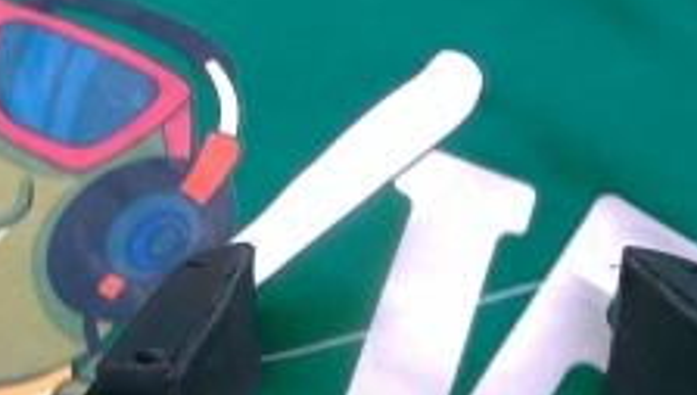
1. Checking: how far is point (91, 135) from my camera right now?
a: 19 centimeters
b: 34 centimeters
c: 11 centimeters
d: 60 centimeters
c
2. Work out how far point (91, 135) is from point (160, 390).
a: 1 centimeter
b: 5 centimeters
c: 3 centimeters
b
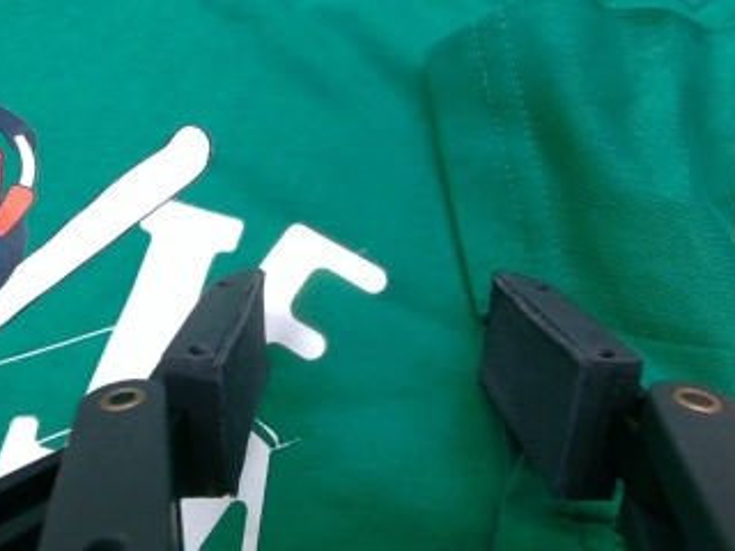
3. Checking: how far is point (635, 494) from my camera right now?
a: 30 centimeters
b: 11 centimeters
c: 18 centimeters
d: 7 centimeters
d
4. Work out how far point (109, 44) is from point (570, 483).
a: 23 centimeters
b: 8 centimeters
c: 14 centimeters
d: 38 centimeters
c
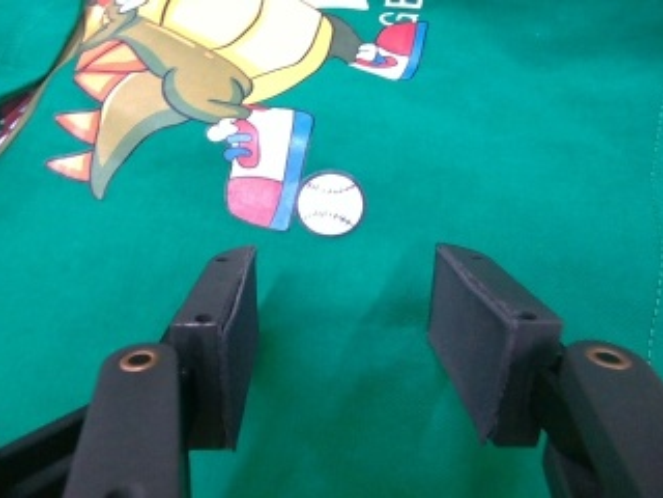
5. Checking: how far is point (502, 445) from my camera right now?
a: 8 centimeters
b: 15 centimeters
a
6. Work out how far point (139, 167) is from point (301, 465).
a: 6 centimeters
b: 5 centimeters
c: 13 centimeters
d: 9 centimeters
d
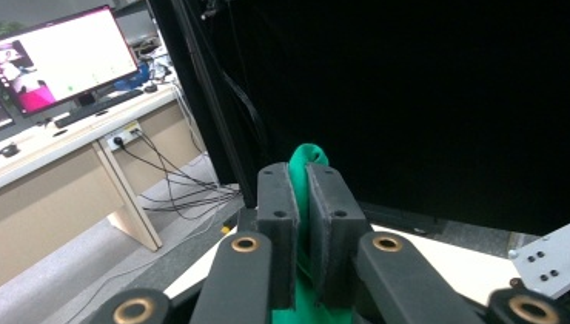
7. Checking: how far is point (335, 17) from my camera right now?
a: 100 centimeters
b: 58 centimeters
a
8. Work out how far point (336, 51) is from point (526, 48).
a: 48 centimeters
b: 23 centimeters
a
